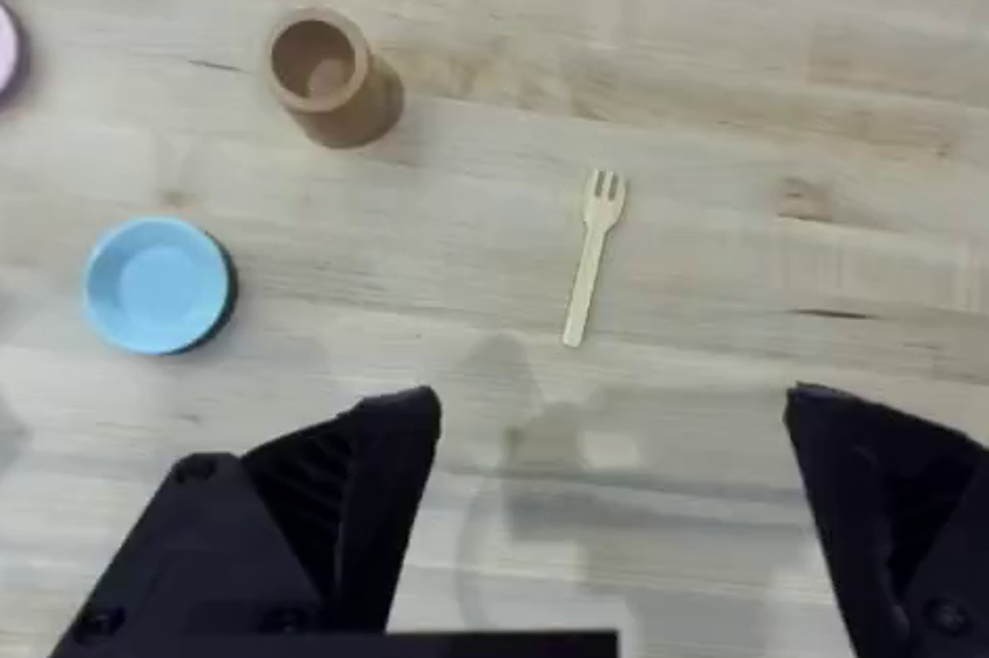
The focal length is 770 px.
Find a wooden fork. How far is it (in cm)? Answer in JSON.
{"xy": [592, 253], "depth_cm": 46.8}
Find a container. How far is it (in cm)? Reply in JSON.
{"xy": [327, 76], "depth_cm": 44.4}
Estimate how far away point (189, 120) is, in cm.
45.7
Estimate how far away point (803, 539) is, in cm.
46.8
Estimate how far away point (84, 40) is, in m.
0.456
